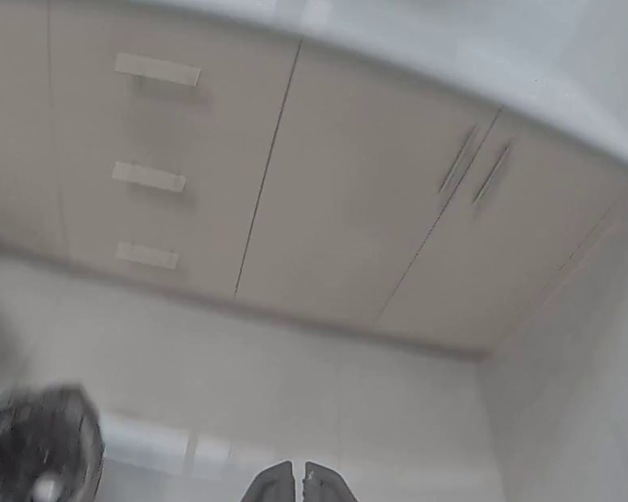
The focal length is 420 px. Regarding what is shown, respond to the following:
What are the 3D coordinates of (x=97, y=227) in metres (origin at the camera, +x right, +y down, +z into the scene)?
(-0.514, -0.057, 0.921)

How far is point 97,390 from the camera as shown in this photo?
2.907ft

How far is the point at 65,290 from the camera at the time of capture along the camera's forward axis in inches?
41.32

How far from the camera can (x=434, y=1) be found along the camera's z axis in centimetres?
102.9

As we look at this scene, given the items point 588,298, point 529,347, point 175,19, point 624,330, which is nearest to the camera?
point 175,19

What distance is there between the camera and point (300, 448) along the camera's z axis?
0.945 m

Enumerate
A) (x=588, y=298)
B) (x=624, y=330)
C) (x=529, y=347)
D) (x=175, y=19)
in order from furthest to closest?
(x=529, y=347), (x=588, y=298), (x=624, y=330), (x=175, y=19)

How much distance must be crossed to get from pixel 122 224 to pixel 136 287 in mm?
285

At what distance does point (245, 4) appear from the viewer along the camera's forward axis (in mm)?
609

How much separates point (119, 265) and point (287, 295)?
1.443ft

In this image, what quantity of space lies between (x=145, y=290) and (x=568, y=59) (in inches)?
56.76

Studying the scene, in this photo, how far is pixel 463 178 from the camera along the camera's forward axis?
2.633 ft

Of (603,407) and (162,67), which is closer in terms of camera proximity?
(162,67)

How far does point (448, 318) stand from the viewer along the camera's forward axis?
1104 mm

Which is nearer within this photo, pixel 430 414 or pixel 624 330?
pixel 624 330

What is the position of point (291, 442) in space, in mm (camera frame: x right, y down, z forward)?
(-50, 460, 953)

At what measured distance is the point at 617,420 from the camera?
0.734 meters

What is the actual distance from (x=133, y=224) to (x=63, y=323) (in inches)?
14.00

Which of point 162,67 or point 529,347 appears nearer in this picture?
point 162,67

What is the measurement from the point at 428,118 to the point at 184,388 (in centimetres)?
81.3

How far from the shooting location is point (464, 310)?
108.3cm

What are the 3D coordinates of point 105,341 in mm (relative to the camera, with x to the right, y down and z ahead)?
(-535, 233, 986)

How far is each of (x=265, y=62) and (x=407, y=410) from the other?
947 mm
